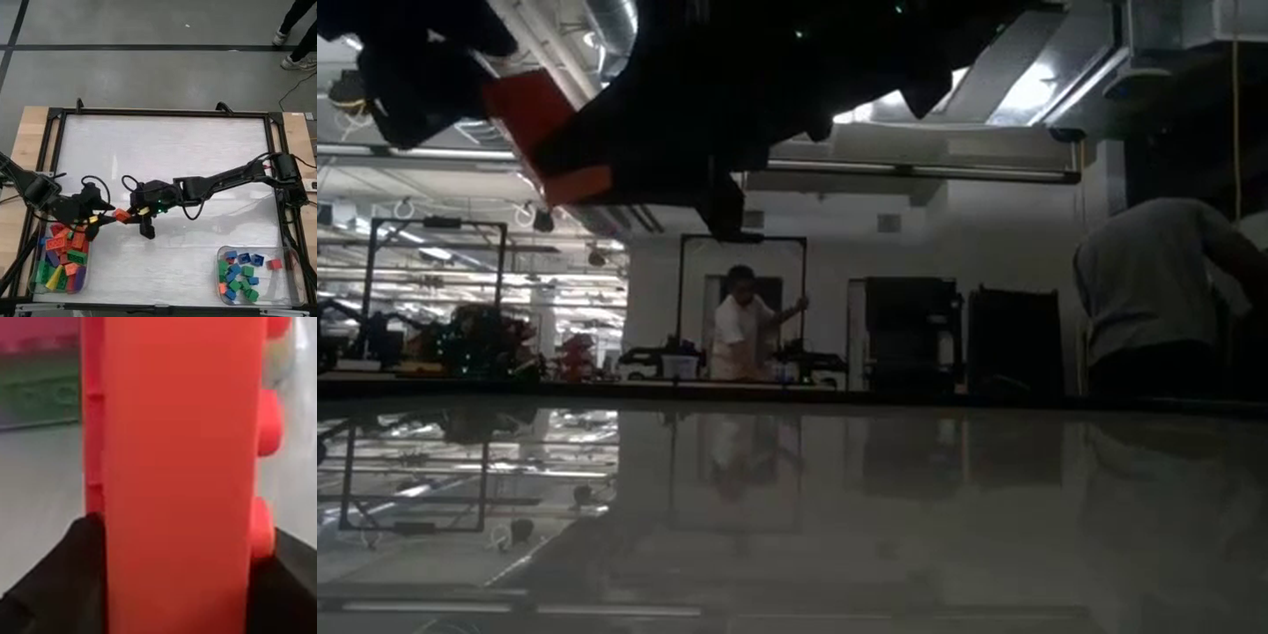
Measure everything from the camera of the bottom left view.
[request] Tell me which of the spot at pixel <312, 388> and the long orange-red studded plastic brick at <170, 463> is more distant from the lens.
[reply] The spot at pixel <312, 388>.
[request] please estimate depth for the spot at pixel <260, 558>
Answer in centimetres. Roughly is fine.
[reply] Around 9 centimetres.
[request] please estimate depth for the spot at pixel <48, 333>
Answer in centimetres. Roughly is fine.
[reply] Around 24 centimetres.
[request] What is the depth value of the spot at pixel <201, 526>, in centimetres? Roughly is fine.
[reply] Around 9 centimetres.
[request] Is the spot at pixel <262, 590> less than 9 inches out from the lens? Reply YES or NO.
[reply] YES.
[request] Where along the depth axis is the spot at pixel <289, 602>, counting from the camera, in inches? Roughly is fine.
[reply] Around 3 inches.
